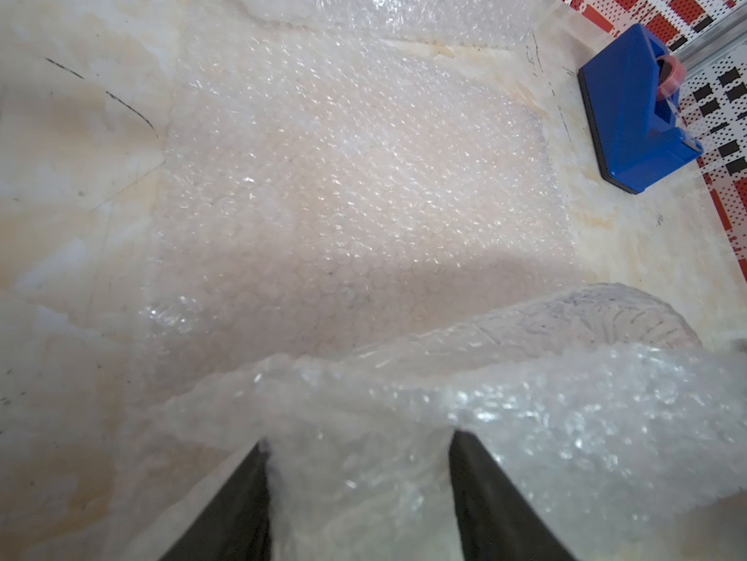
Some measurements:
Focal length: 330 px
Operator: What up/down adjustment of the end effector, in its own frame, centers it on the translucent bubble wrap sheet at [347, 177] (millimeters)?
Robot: up by 44 mm
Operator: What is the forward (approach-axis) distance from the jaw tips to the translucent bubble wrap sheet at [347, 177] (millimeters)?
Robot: 131 mm
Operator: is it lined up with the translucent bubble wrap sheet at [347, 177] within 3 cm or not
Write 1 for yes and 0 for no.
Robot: 0
